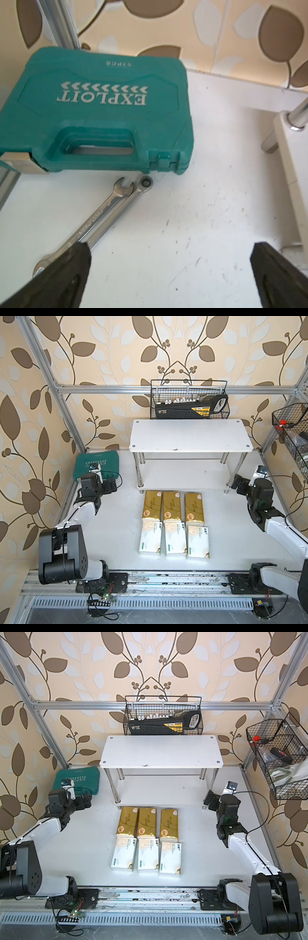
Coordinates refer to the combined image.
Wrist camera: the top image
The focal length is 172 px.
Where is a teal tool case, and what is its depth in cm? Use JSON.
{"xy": [91, 112], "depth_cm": 22.2}
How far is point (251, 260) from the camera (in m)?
0.101
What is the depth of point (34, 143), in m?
0.193
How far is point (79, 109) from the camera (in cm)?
22.2
